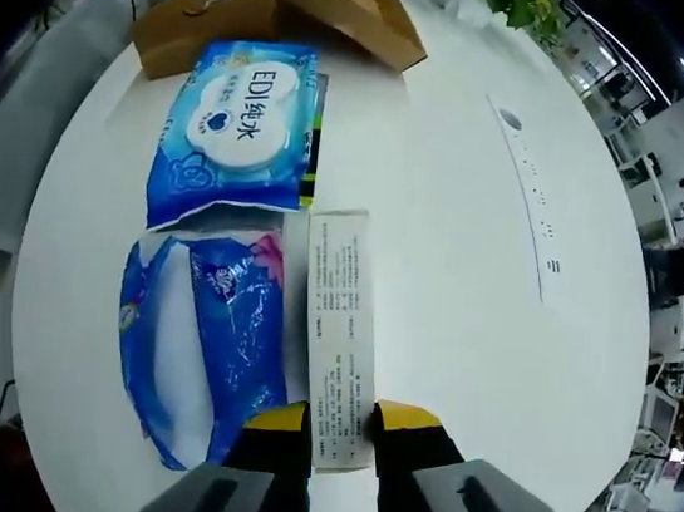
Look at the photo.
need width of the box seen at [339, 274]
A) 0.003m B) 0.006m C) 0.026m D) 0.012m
C) 0.026m
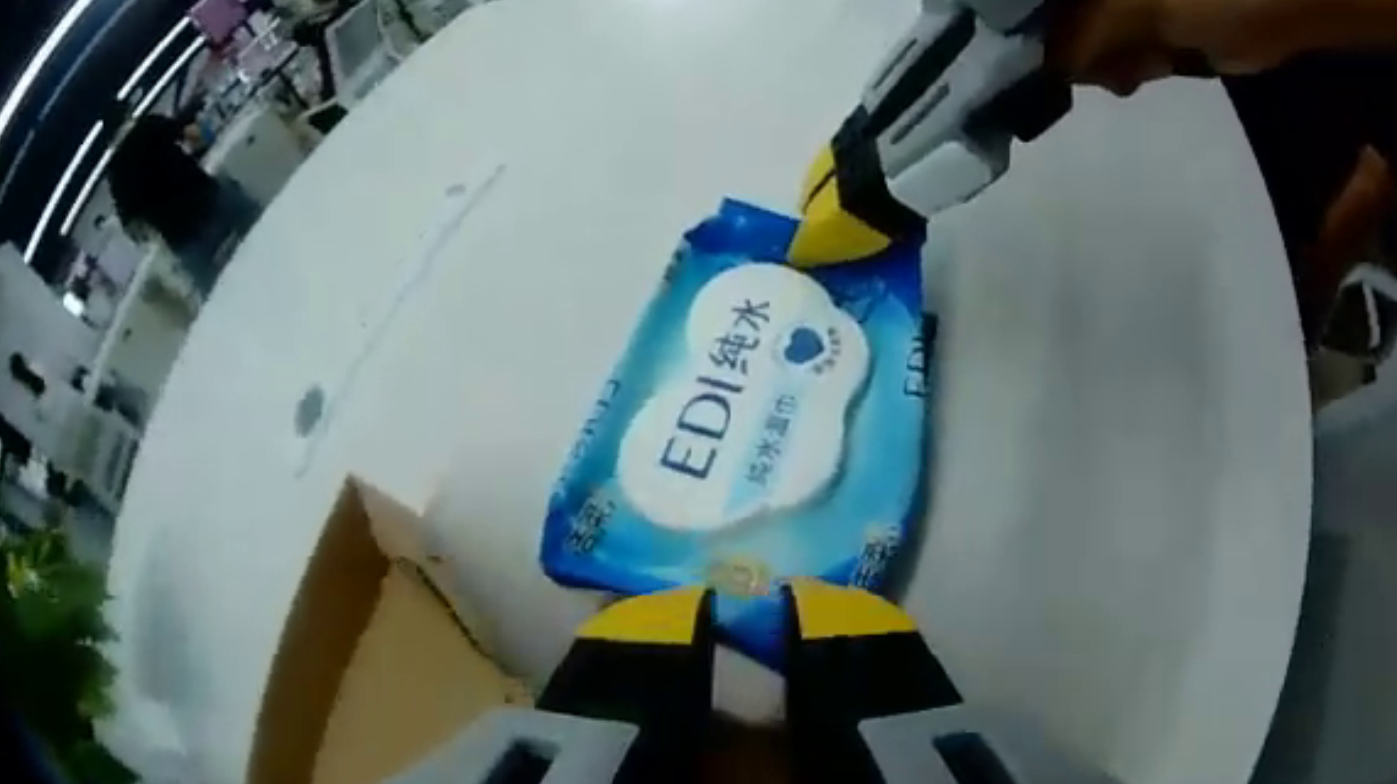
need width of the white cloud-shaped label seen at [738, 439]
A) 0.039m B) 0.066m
B) 0.066m
